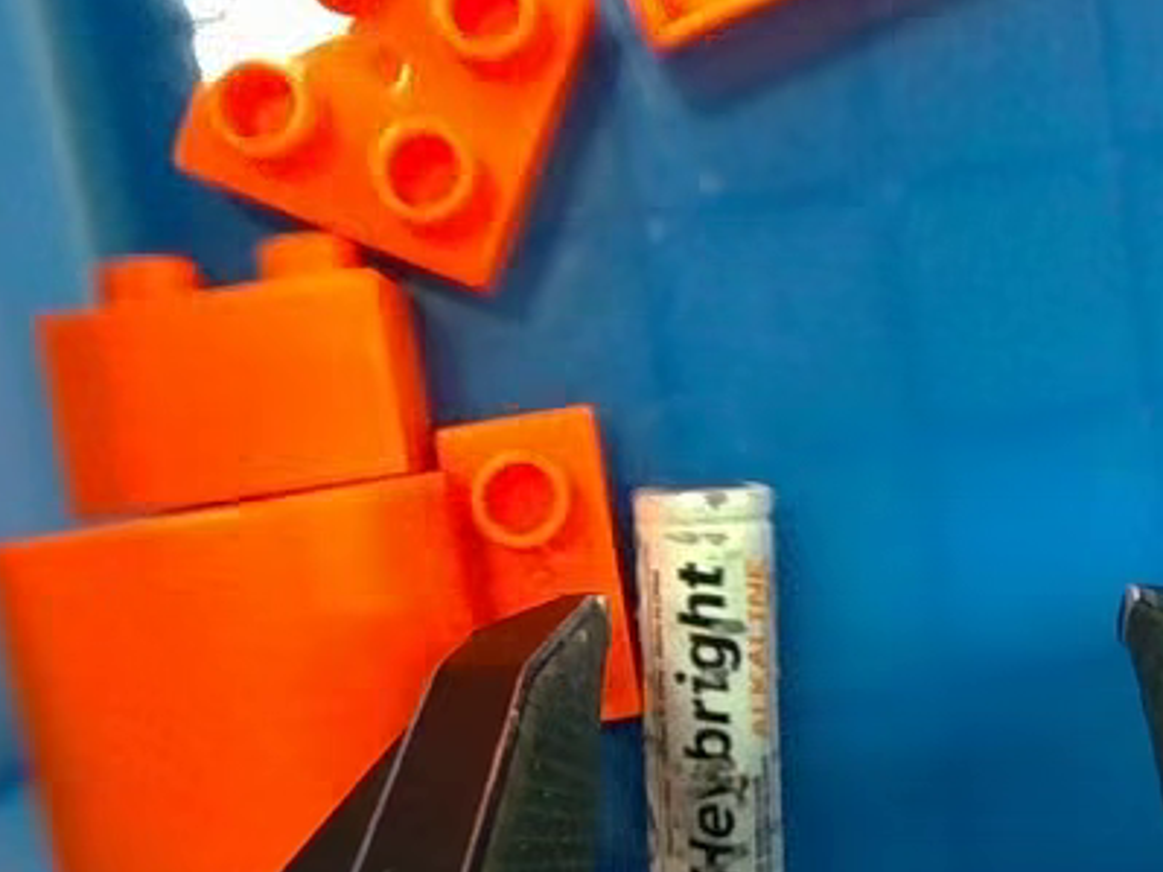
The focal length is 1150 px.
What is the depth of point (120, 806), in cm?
9.0
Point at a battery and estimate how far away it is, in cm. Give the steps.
Pixel: (701, 540)
Edges: (644, 729), (775, 723)
Apparent span = sqrt((775 - 644)**2 + (729 - 723)**2) = 131 px
Actual span ~ 1.3 cm
Distance from the camera = focal length * actual span / apparent span = 1150 * 1.3 / 131 = 11.4 cm
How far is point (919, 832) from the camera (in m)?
0.12
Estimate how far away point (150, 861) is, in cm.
9.0
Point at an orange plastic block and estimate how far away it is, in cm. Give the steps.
Pixel: (392, 68)
Edges: (228, 3), (551, 135)
Apparent span = sqrt((551 - 228)**2 + (135 - 3)**2) = 349 px
Actual span ~ 3.1 cm
Distance from the camera = focal length * actual span / apparent span = 1150 * 3.1 / 349 = 10.2 cm
